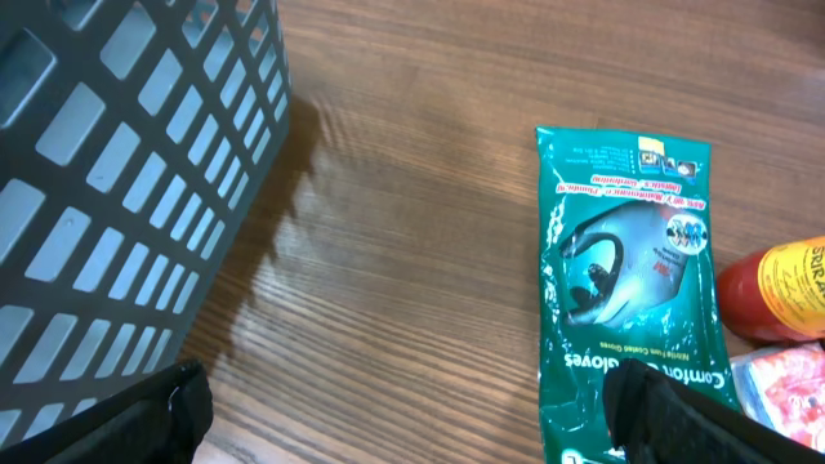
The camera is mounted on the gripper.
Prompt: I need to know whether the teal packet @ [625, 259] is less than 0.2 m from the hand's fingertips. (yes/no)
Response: no

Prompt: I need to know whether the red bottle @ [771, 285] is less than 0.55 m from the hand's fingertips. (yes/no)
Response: yes

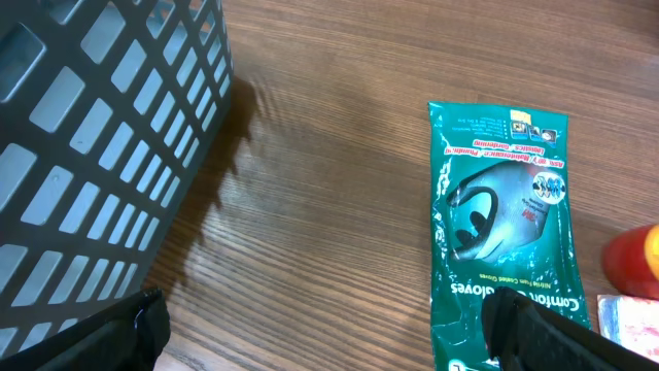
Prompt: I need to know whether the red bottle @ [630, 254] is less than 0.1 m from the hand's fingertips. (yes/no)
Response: no

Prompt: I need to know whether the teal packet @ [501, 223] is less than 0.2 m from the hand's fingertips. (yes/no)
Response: no

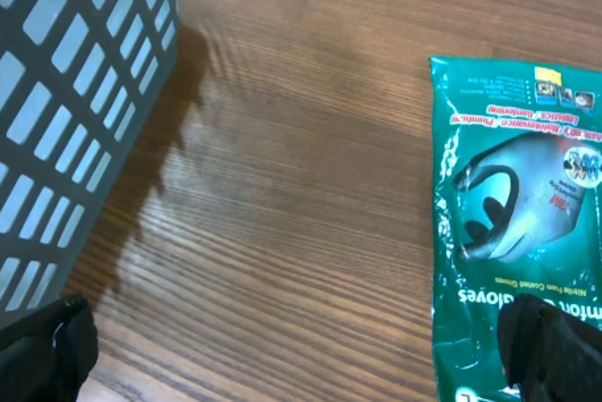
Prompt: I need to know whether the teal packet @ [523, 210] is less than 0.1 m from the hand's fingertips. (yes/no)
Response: no

